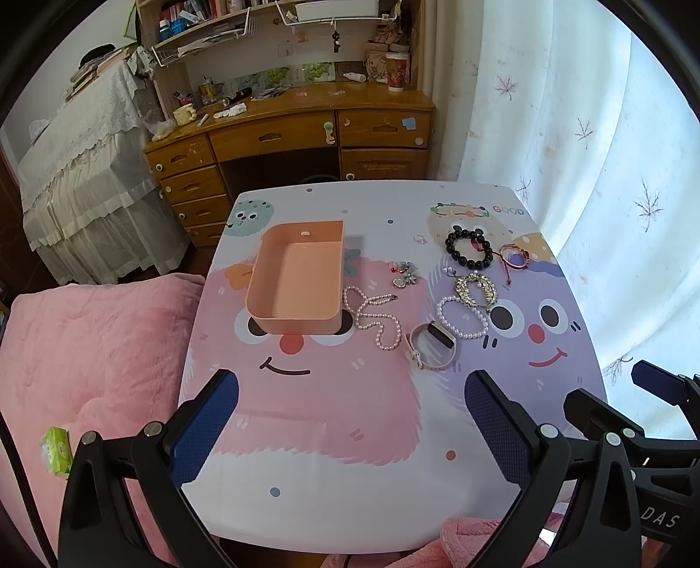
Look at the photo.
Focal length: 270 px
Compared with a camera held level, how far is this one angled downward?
54°
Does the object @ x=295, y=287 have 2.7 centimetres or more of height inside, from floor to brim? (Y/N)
Y
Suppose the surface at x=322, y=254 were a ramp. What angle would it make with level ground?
2°
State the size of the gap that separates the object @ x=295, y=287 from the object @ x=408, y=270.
7.4 centimetres
